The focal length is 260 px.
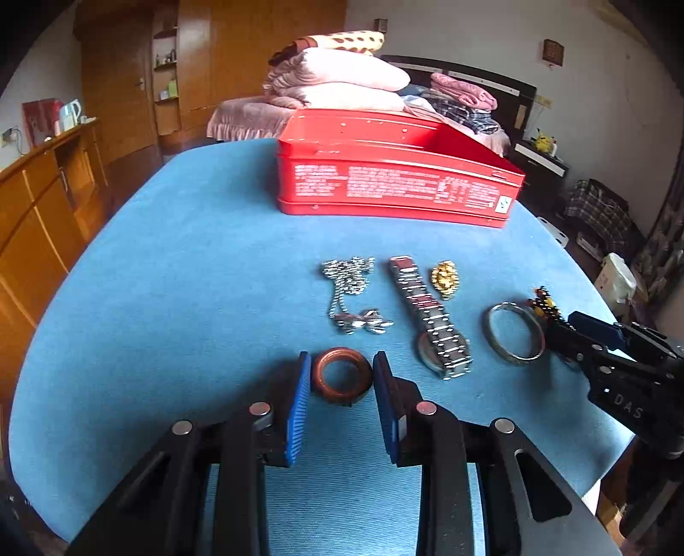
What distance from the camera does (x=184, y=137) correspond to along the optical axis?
2.321 meters

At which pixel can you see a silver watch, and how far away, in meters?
(432, 317), 0.142 meters

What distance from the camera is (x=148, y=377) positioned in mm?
109

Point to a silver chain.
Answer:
[348,273]

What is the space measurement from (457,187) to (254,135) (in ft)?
4.446

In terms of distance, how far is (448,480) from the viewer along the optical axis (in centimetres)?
4.4

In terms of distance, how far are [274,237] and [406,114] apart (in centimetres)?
139.3

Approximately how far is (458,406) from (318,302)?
0.325ft

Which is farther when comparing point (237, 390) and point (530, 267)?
point (530, 267)

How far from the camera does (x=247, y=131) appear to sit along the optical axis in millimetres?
1237

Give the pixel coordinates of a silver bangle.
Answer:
[515, 338]

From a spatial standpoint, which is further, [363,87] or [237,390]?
[363,87]

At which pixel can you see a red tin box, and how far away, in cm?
(398, 184), 20.7 cm

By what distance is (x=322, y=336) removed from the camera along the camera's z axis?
0.141 meters

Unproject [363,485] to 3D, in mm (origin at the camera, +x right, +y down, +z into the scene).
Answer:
(9, 82, 88)

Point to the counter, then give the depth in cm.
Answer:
(180, 274), 16.5 cm

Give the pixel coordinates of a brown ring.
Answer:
(341, 374)

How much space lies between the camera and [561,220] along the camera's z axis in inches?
60.41

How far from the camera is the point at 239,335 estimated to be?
136 millimetres

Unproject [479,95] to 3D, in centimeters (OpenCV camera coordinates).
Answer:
(87.8, -124.7, 114.9)

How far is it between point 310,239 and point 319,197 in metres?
0.042

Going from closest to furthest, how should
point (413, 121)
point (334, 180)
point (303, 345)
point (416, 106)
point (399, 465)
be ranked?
point (399, 465) < point (303, 345) < point (334, 180) < point (413, 121) < point (416, 106)

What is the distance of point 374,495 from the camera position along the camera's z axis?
0.085m
